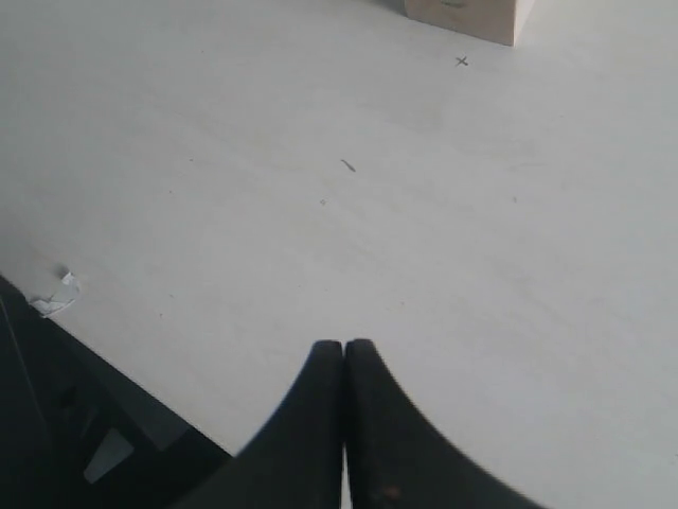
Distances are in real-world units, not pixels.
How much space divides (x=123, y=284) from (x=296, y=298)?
148 mm

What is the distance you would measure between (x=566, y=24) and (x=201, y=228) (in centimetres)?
29.5

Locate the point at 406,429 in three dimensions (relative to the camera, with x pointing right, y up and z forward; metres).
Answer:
(0.010, -0.030, 0.080)

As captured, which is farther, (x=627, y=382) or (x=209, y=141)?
(x=209, y=141)

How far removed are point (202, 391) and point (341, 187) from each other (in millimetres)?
180

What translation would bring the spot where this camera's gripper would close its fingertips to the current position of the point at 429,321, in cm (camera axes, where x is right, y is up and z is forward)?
(5.9, -2.3, 22.2)

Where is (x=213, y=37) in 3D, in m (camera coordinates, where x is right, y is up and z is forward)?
(-0.102, 0.163, 0.435)

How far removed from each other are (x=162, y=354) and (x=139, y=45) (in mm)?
265

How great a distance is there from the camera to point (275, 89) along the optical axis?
0.408 metres

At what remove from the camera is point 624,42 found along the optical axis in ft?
1.104

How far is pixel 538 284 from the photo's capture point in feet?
1.070

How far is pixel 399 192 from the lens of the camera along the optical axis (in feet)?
1.192

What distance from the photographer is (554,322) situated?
320 millimetres

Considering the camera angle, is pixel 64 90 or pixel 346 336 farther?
pixel 64 90

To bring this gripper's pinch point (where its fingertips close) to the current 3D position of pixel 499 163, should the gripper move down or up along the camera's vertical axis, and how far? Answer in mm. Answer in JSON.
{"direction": "up", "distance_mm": 80}

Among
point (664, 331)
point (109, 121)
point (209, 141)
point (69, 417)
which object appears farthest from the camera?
point (69, 417)

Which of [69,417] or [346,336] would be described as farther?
[69,417]

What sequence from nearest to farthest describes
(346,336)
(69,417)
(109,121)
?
1. (346,336)
2. (109,121)
3. (69,417)

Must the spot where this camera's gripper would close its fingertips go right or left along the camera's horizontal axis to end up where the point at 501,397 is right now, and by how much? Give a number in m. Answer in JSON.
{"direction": "right", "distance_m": 0.099}

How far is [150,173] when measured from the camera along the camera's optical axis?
429 millimetres

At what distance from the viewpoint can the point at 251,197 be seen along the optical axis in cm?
39.8

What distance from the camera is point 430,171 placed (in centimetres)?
35.9

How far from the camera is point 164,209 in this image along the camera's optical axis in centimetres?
41.9

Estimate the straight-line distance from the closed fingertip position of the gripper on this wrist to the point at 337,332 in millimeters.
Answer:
242

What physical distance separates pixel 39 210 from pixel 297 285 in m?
0.250

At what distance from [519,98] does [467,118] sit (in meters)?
0.035

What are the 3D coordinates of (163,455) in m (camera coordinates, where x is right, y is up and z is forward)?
(-0.188, -0.239, 0.570)
